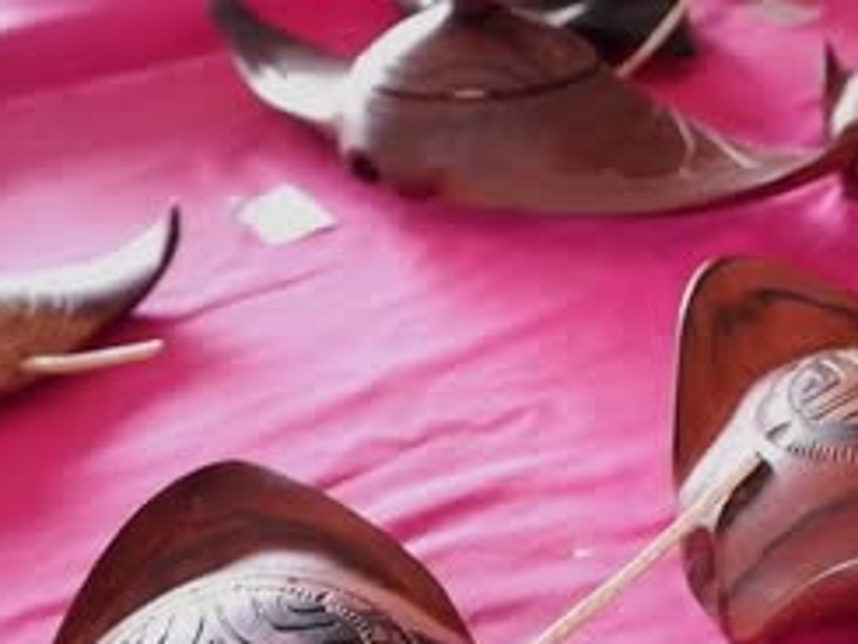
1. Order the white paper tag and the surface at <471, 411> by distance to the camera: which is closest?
The surface at <471, 411> is nearer the lens.
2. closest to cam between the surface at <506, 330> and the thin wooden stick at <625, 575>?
The nearer one is the thin wooden stick at <625, 575>.
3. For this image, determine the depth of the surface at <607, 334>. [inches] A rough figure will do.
37 inches or so.
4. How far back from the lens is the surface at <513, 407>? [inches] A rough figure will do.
It's about 35 inches away.
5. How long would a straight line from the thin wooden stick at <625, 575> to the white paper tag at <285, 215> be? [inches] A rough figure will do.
15 inches or so.
